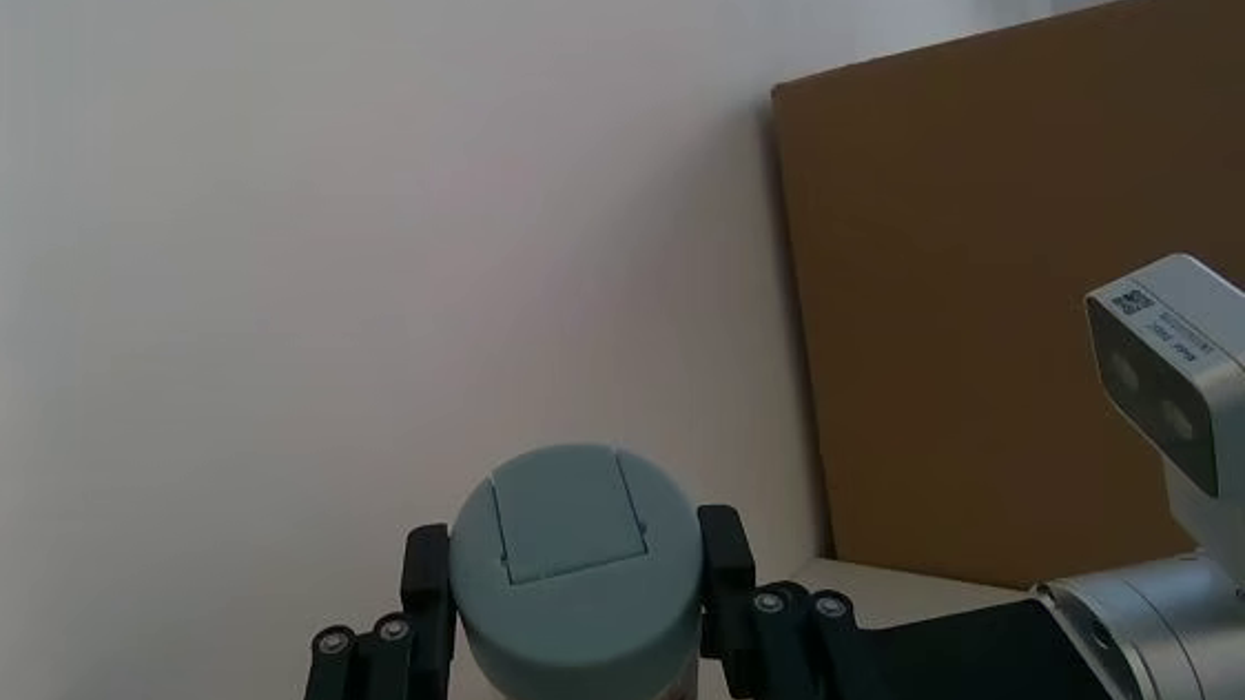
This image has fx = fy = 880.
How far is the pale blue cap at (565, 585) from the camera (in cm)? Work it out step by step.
Actual size ≈ 4.9 cm
Edges: (453, 585), (701, 585)
Apparent size = 701 - 453 = 248 px
Depth = focal length * actual size / apparent size = 880 * 4.9 / 248 = 17.4 cm
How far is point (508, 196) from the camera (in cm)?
66.0
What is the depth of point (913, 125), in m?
0.810
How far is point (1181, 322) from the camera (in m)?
0.199
